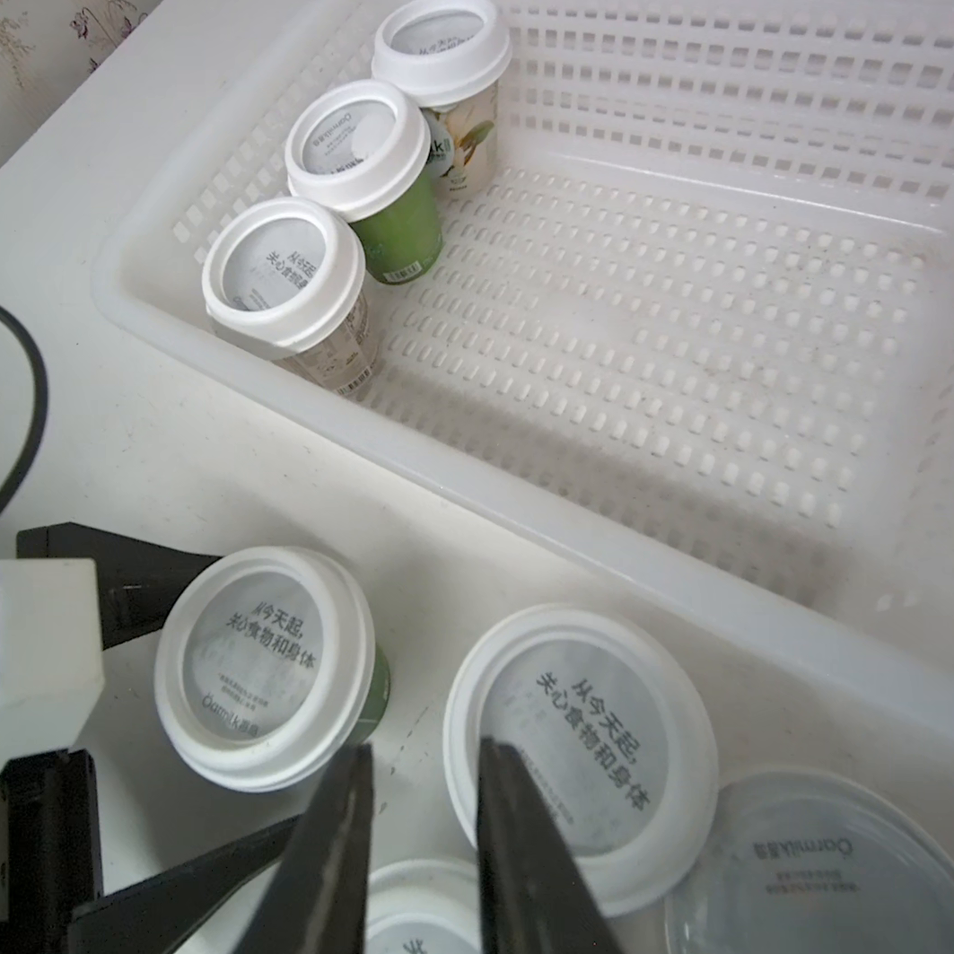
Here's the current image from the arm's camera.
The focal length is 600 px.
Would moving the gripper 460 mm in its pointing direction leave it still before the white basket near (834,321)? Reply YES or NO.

NO

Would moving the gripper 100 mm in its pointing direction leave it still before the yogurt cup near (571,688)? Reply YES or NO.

NO

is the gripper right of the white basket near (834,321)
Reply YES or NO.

NO

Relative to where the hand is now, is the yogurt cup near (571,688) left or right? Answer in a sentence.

Relative to the end effector, the yogurt cup near (571,688) falls on the right.

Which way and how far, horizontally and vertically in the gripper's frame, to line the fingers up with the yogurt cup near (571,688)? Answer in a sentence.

In the gripper's own frame, pointing the fingers straight at the yogurt cup near (571,688) calls for a shift of 45 mm right and 52 mm down.

